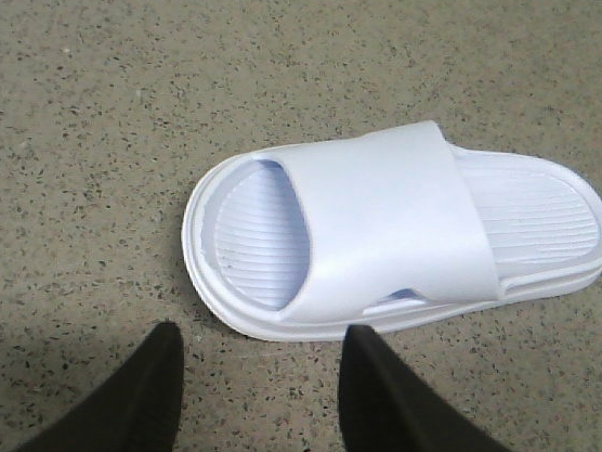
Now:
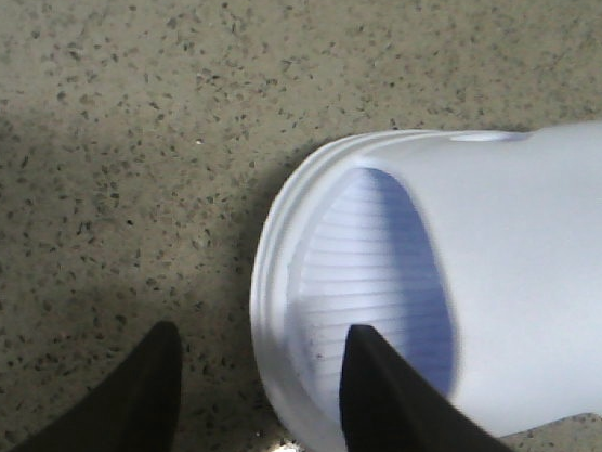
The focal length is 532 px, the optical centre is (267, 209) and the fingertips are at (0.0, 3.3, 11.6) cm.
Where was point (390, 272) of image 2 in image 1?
[280, 221]
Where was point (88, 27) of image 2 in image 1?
[83, 97]
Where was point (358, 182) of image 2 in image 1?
[259, 173]
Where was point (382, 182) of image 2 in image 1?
[273, 170]
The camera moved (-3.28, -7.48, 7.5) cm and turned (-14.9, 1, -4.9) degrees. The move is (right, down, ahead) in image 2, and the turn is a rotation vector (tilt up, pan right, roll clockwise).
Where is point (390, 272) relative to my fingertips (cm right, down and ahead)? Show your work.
Same point in image 1: (280, 221)
Lens distortion: small
Without the rotation = (280, 221) rotated by (14.9, -1, 4.9) degrees = (276, 81)
Parallax in y = 81 - 272 = -191 px
Pixels from centre = 81 - 209 = -128 px
Depth = (focal length * move down - pixels from centre * move ahead) / parallax = (532 * (-7.48) - (-128) * 7.5) / (-191) = (-3979.36 - (-960)) / (-191) = -3019.36 / (-191) = 15.8 cm
Right of the camera = (x - centre x) * depth / focal length = (390 - 267) * 15.8 / 532 = 3.7 cm
Down from the camera = (y - centre y) * depth / focal length = (272 - 209) * 15.8 / 532 = 1.9 cm
Offset = (right, down, depth) - fingertips = (3.7, 1.9, 15.8) - (0.0, 3.3, 11.6) = (3.7, -1.4, 4.2) cm
Between the fingers? no
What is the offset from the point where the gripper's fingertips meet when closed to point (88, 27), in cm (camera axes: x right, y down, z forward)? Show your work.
Same point in image 1: (83, 97)
Lens distortion: small
Without the rotation = (83, 97) rotated by (14.9, -1, 4.9) degrees = (71, -79)
Parallax in y = -79 - 27 = -106 px
Pixels from centre = -79 - 209 = -288 px
Depth = (focal length * move down - pixels from centre * move ahead) / parallax = (532 * (-7.48) - (-288) * 7.5) / (-106) = (-3979.36 - (-2160)) / (-106) = -1819.36 / (-106) = 17.2 cm
Right of the camera = (x - centre x) * depth / focal length = (88 - 267) * 17.2 / 532 = -5.8 cm
Down from the camera = (y - centre y) * depth / focal length = (27 - 209) * 17.2 / 532 = -5.9 cm
Offset = (right, down, depth) - fingertips = (-5.8, -5.9, 17.2) - (0.0, 3.3, 11.6) = (-5.8, -9.2, 5.6) cm
Between the fingers? no
